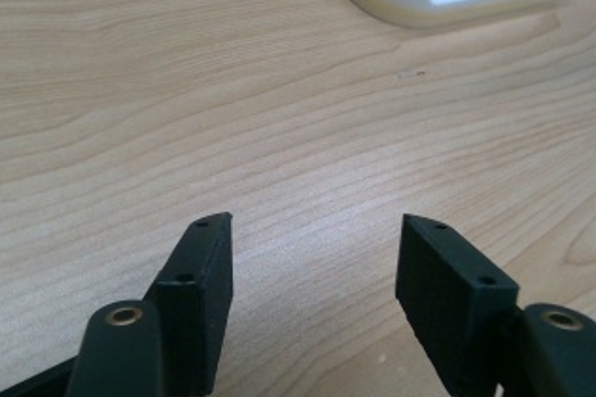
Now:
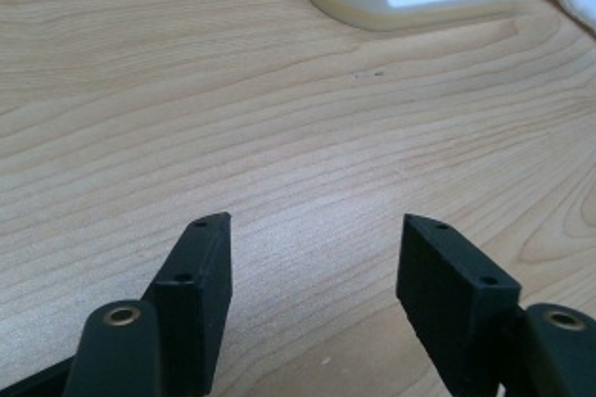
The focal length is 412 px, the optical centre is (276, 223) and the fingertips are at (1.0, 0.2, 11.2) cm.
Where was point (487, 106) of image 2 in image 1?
[530, 104]
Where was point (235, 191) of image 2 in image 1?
[288, 195]
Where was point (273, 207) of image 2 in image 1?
[325, 209]
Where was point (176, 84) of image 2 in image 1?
[227, 88]
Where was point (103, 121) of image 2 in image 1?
[161, 127]
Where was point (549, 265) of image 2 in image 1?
out of view
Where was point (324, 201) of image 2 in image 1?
[373, 203]
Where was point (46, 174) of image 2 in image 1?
[112, 180]
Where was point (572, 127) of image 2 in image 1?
out of view
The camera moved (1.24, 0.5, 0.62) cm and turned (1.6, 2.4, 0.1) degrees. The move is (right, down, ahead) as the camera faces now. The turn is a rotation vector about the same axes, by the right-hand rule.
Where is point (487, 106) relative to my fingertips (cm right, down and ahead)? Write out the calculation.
Match in image 1: (530, 104)
Lens distortion: small
Corrected for the turn = (530, 104) rotated by (-1.6, -2.4, -0.1) degrees = (505, 119)
Parallax in x = 505 - 487 = 18 px
Pixels from centre = 505 - 276 = 229 px
Depth = (focal length × move right - pixels from centre × move ahead) / parallax = (412 × 1.24 - 229 × 0.62) / 18 = (510.88 - 141.98) / 18 = 368.9 / 18 = 20.5 cm
Right of the camera = (x - centre x) × depth / focal length = (487 - 276) × 20.5 / 412 = 10.5 cm
Down from the camera = (y - centre y) × depth / focal length = (106 - 223) × 20.5 / 412 = -5.8 cm
Offset = (right, down, depth) - fingertips = (10.5, -5.8, 20.5) - (1.0, 0.2, 11.2) = (9.5, -6.0, 9.3) cm
Would closing now pinch that exact spot? no
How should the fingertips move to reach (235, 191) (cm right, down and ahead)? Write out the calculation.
Match in image 1: (288, 195)
Lens distortion: small
Corrected for the turn = (288, 195) rotated by (-1.6, -2.4, -0.1) degrees = (271, 207)
Parallax in x = 271 - 235 = 36 px
Pixels from centre = 271 - 276 = -5 px
Depth = (focal length × move right - pixels from centre × move ahead) / parallax = (412 × 1.24 - (-5) × 0.62) / 36 = (510.88 - (-3.1)) / 36 = 513.98 / 36 = 14.3 cm
Right of the camera = (x - centre x) × depth / focal length = (235 - 276) × 14.3 / 412 = -1.4 cm
Down from the camera = (y - centre y) × depth / focal length = (191 - 223) × 14.3 / 412 = -1.1 cm
Offset = (right, down, depth) - fingertips = (-1.4, -1.1, 14.3) - (1.0, 0.2, 11.2) = (-2.4, -1.3, 3.1) cm
Would closing now pinch that exact spot? no
